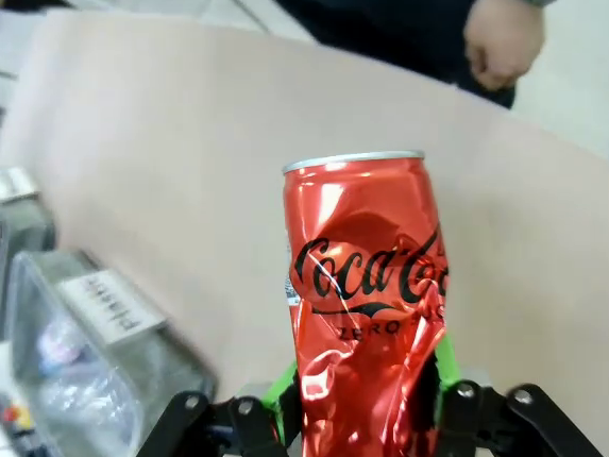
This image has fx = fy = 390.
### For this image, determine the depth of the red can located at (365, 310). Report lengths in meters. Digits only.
0.103

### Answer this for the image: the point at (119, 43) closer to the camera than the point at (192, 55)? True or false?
False

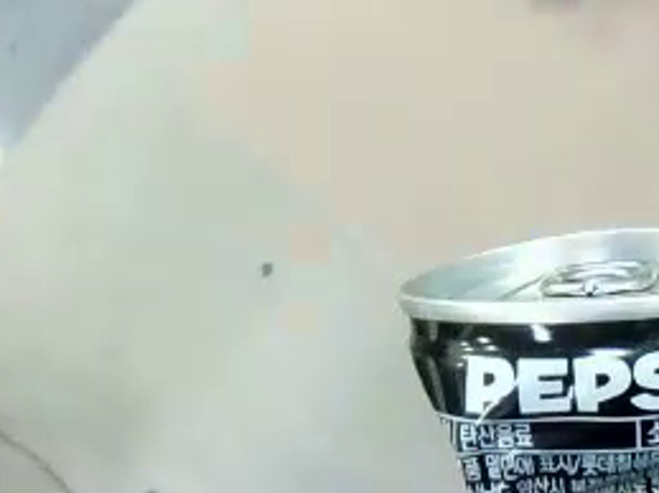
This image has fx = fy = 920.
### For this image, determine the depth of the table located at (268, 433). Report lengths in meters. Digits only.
0.480

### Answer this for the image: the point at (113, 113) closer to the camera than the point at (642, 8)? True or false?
False

